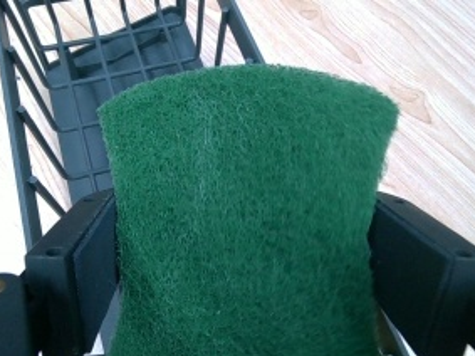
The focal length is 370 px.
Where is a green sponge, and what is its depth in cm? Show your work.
Location: (247, 145)
Edge pixels: (117, 232), (364, 236)
Size in the image = √((364 - 117)² + (236 - 232)²) = 247 px
Physical size ≈ 5.8 cm
Depth = focal length · physical size / size in the image = 370 · 5.8 / 247 = 8.7 cm
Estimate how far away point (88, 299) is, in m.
0.072
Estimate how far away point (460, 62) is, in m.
0.284
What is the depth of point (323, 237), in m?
0.082
